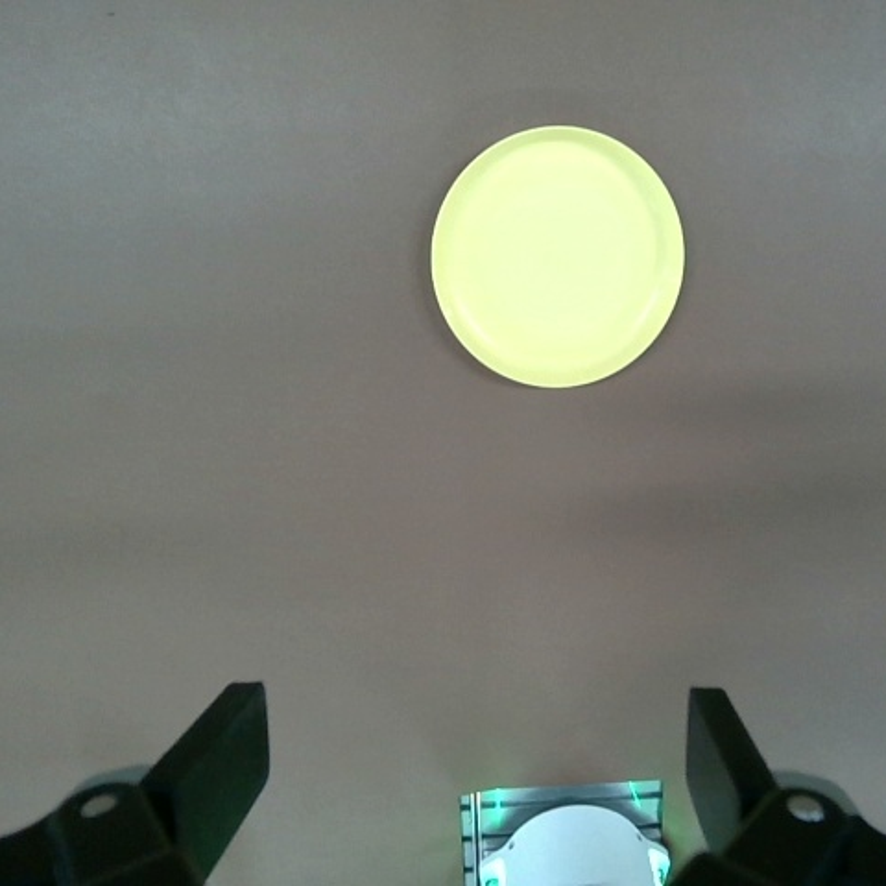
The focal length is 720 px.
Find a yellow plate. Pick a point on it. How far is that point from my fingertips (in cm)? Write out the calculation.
Where the fingertips would meet: at (485, 706), depth ≈ 16.4 cm
Yellow plate: at (558, 239), depth ≈ 52.6 cm
Ahead = object depth - fingertip depth = 52.6 - 16.4 = 36.2 cm
Right of the fingertips ≈ 3.0 cm
Down from the fingertips ≈ -21.2 cm
Distance = √(ahead² + right² + down²) = √(36.2² + 3.0² + (-21.2)²) = 42.1 cm
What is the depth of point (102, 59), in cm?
47.6
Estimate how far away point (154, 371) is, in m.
0.535
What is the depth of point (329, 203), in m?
0.511
